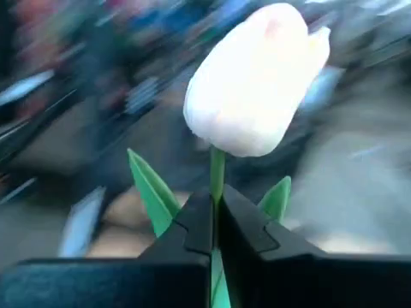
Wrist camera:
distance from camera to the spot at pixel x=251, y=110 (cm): 8
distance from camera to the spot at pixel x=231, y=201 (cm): 9
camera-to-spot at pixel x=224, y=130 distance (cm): 8
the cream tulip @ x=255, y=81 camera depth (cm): 8
